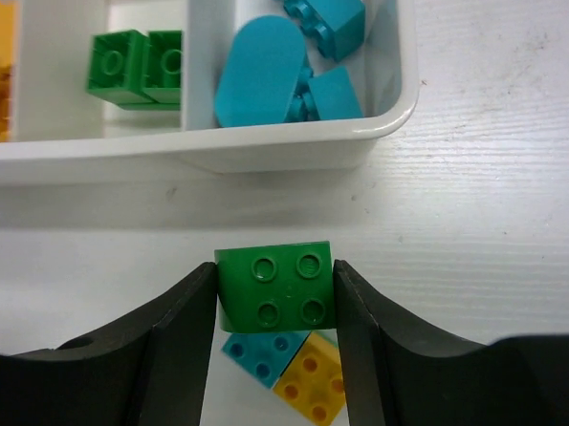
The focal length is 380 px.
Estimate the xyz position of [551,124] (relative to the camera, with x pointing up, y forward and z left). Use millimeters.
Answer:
(45, 191, -137)

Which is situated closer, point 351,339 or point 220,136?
point 351,339

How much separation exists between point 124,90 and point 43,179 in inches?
3.17

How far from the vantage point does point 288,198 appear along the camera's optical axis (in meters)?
0.217

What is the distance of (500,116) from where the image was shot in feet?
0.644

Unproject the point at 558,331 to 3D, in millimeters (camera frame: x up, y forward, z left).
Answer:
(-59, 183, -137)

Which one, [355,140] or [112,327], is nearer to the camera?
[112,327]

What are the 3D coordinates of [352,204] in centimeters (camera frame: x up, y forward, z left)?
(0.4, 20.9, -3.8)

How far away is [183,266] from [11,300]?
0.412 feet

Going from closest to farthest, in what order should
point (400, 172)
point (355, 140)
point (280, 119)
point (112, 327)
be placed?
point (112, 327), point (355, 140), point (280, 119), point (400, 172)

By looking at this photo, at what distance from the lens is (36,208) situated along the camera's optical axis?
251 millimetres

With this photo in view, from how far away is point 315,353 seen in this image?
0.585ft

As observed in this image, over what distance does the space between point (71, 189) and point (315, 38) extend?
0.588ft

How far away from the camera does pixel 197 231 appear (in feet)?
0.743

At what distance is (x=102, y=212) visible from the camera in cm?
24.1

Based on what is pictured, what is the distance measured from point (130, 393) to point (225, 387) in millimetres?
167

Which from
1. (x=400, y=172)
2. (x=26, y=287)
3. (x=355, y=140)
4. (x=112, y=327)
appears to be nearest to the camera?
(x=112, y=327)

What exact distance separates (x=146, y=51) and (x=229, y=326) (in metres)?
0.146

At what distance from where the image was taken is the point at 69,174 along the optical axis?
0.202 m

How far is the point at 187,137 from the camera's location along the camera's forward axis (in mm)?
129

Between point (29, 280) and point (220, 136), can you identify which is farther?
point (29, 280)

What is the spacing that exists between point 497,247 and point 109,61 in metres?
0.226

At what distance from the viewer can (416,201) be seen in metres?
0.202
